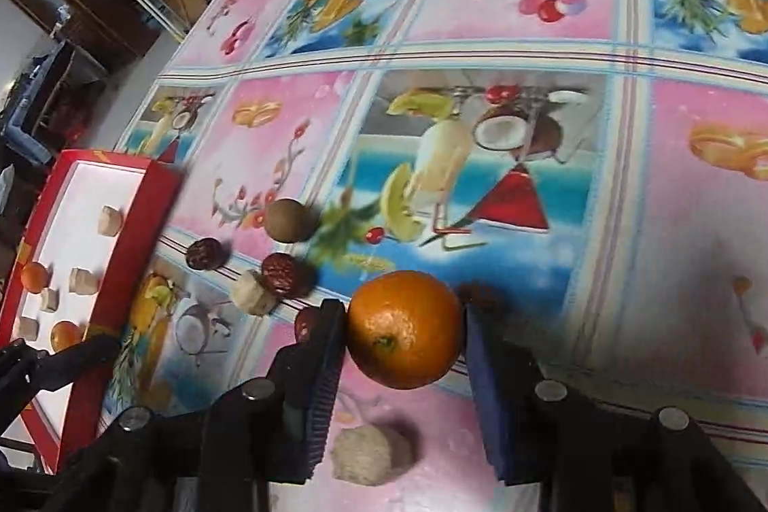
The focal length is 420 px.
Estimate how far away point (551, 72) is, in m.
0.18
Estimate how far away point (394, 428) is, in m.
0.14
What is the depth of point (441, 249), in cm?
17.1
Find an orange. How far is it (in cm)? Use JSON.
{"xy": [404, 321], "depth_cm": 10.9}
